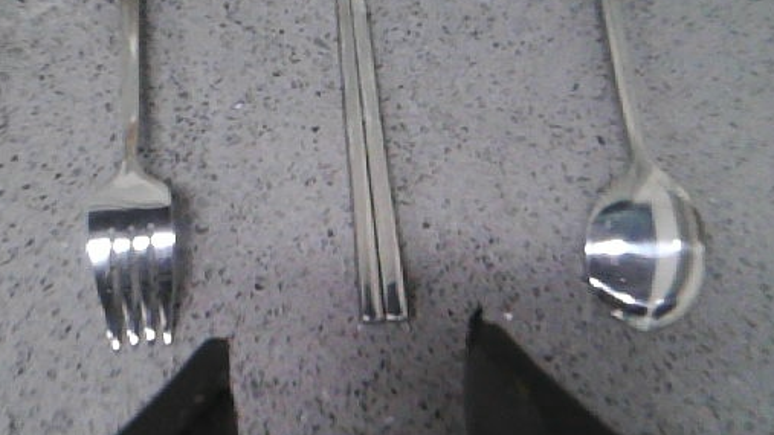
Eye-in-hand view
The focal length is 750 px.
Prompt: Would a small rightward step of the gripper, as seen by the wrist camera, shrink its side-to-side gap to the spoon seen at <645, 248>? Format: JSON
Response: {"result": "yes"}

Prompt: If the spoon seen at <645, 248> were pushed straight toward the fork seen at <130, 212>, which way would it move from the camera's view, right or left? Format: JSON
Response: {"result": "left"}

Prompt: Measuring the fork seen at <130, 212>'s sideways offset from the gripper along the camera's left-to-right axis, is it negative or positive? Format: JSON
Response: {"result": "negative"}

